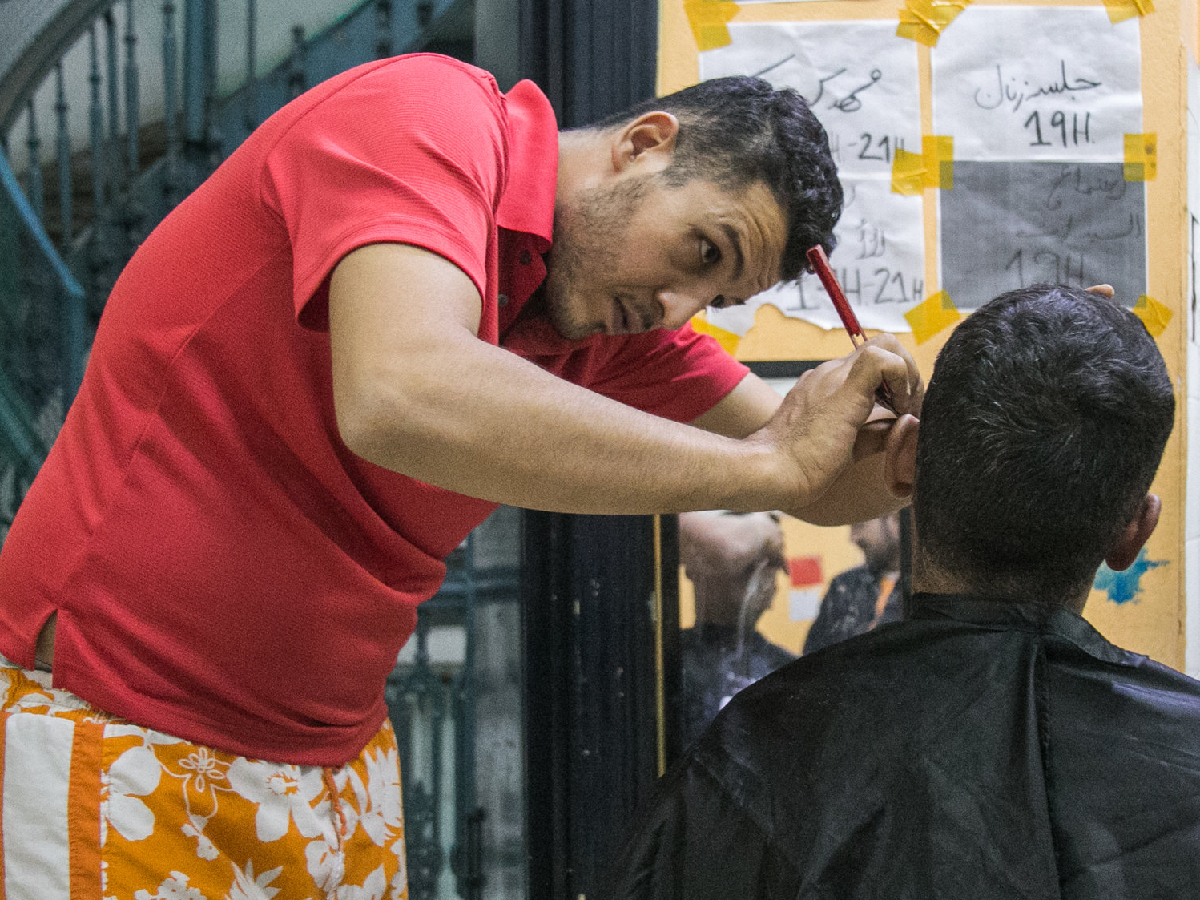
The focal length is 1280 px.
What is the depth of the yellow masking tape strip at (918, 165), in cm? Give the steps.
Opposite edges: (892, 165), (953, 165)
Actual span ≈ 8.6 cm
Span in pixels = 953 - 892 = 61 px
Depth = focal length × actual span / span in pixels = 1280 × 8.6 / 61 = 180.5 cm
